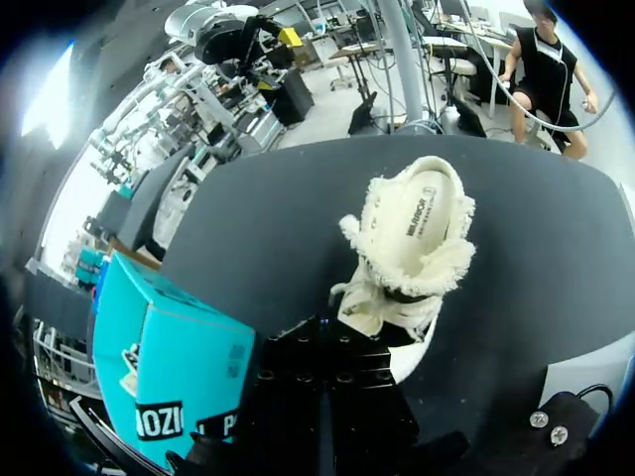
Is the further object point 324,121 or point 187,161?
point 324,121

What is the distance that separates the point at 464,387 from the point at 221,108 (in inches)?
91.93

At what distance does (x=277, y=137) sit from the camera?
75.07 inches

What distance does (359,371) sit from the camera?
70 millimetres

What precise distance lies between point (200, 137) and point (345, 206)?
329.9 centimetres

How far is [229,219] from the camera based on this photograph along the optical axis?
39.9 cm

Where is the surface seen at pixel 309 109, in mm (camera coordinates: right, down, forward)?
(-163, -1523, 2030)

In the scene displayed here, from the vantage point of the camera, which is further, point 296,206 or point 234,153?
point 234,153

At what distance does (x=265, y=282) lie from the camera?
29.3 centimetres

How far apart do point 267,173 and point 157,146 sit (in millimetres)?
4018

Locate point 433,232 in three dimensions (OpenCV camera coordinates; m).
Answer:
(0.117, -0.012, 0.202)

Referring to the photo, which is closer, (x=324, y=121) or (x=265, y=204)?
(x=265, y=204)

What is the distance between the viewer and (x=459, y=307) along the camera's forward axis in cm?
18.4

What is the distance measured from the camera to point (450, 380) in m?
0.152

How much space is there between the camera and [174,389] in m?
0.133

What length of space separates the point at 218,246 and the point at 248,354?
0.729ft

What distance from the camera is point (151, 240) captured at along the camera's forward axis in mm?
850
